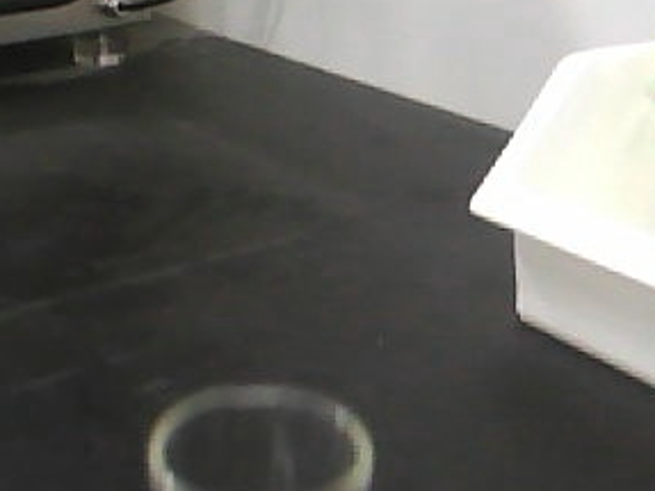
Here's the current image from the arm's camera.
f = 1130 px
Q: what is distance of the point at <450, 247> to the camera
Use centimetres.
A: Roughly 68.1 cm.
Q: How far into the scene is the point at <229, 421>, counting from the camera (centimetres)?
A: It's roughly 14.2 cm from the lens.
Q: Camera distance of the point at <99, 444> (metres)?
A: It's roughly 0.452 m from the lens.
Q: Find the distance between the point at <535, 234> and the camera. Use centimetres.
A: Around 49.5 cm.
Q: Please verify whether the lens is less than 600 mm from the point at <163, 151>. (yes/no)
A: No
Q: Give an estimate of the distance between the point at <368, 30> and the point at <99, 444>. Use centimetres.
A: Somewhere around 54.0 cm.
